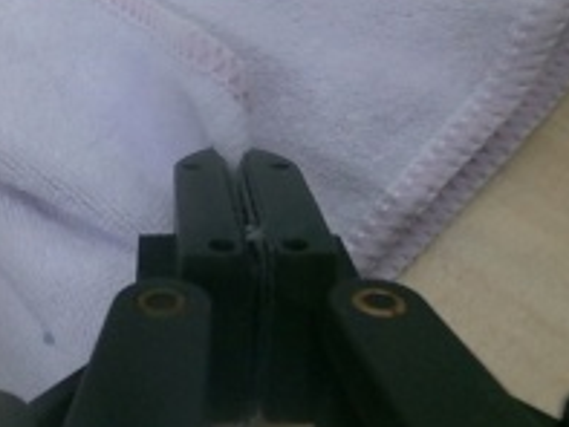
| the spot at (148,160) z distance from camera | 0.112 m |
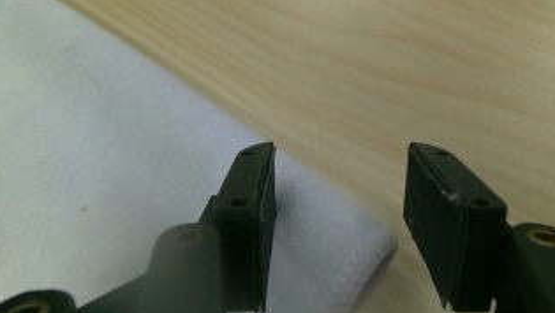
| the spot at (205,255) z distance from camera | 0.065 m |
